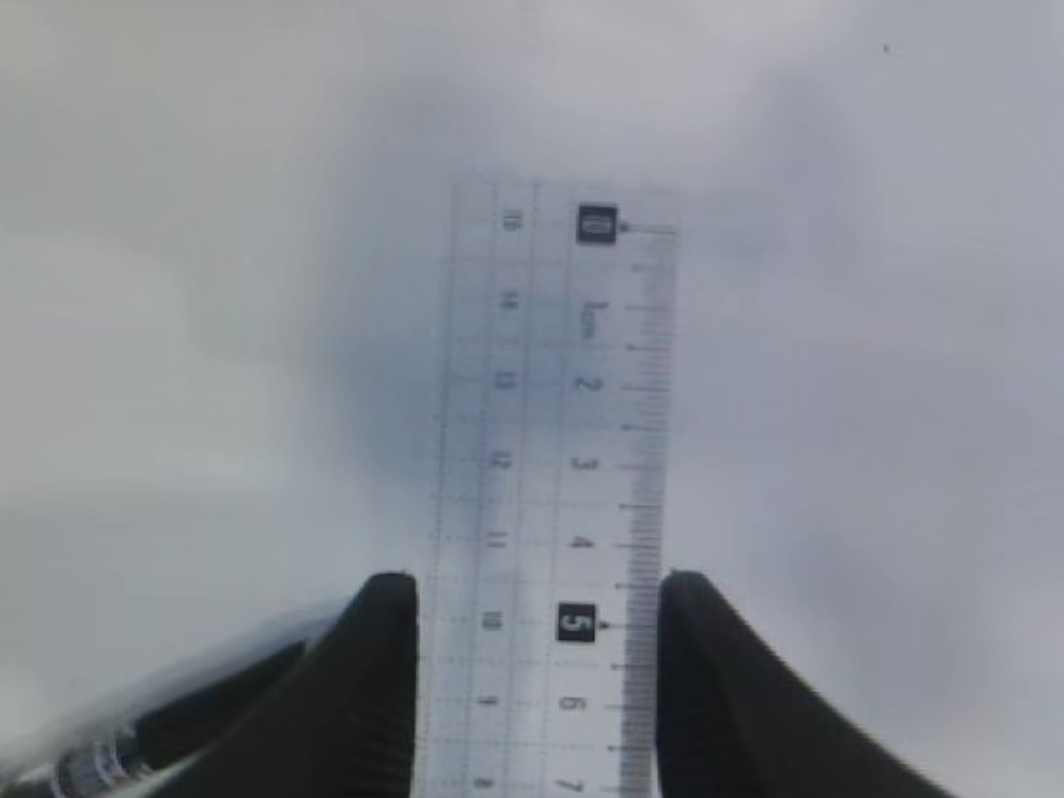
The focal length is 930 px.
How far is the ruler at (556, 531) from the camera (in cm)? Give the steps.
Physical size ≈ 2.8 cm
Opposite edges: (433, 525), (659, 537)
Apparent size = √((659 − 433)² + (537 − 525)²) = 226 px
Distance from the camera = focal length × physical size / apparent size = 930 × 2.8 / 226 = 11.5 cm
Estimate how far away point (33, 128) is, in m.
0.20
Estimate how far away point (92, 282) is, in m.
0.20
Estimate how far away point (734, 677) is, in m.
0.09
